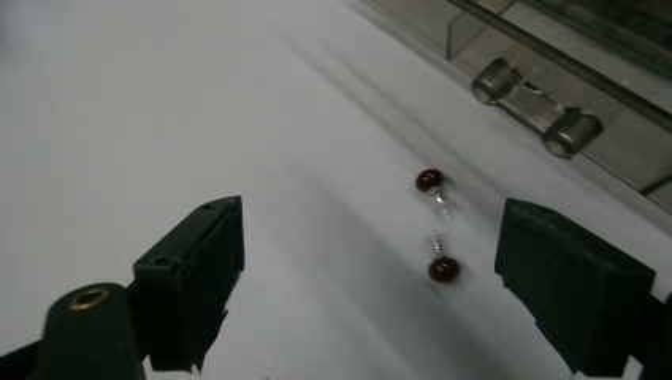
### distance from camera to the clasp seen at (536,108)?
3.7 inches.

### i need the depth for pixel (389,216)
5.6 inches.

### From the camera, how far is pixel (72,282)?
6.6 inches.

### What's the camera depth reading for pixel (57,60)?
9.1 inches.

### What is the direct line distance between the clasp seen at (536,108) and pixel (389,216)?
2.6 inches.

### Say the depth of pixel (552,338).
2.9 inches.

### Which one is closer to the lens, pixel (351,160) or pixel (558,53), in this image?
Pixel (558,53).

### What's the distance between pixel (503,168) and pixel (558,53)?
2.4 inches.

